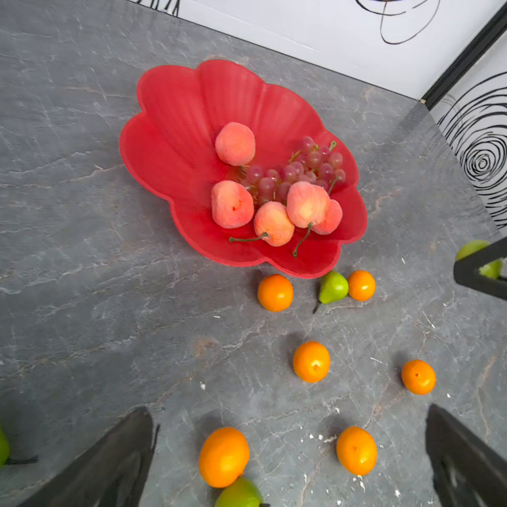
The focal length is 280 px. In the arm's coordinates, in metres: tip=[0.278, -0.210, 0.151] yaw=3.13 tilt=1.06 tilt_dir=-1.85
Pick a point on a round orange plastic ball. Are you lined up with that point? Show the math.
Round orange plastic ball: pixel (224, 457)
Spot straight below the gripper: (199, 431)
Error right in the image ≈ 0.013 m
Error up in the image ≈ -0.014 m
Image right, in the arm's axes = (cos(yaw), sin(yaw)) = (cos(3.13), sin(3.13)) = (-1.000, 0.012)
Image up, in the arm's axes = (-sin(yaw), cos(yaw)) = (-0.012, -1.000)
Move = error right × image right + error up × image up = 0.013 × (-1.000, 0.012) + (-0.014) × (-0.012, -1.000) = (-0.013, 0.014) m
Target = tip + move = (0.278, -0.210) + (-0.013, 0.014) = (0.265, -0.196) m
Length of the move = √((-0.013)² + 0.014²) = 0.019 m
Lined up (within 0.02 m)? 0.019 < 0.02, so yes
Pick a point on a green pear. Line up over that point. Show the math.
Green pear: pixel (334, 288)
Spot straight below the gripper: (199, 431)
Error right in the image ≈ 0.112 m
Error up in the image ≈ 0.118 m
Image right, in the arm's axes = (cos(yaw), sin(yaw)) = (cos(3.13), sin(3.13)) = (-1.000, 0.012)
Image up, in the arm's axes = (-sin(yaw), cos(yaw)) = (-0.012, -1.000)
Move = error right × image right + error up × image up = 0.112 × (-1.000, 0.012) + 0.118 × (-0.012, -1.000) = (-0.113, -0.117) m
Target = tip + move = (0.278, -0.210) + (-0.113, -0.117) = (0.165, -0.327) m
Length of the move = √((-0.113)² + (-0.117)²) = 0.163 m
Already lined up (within 0.02 m)? 0.163 ≥ 0.02, so no
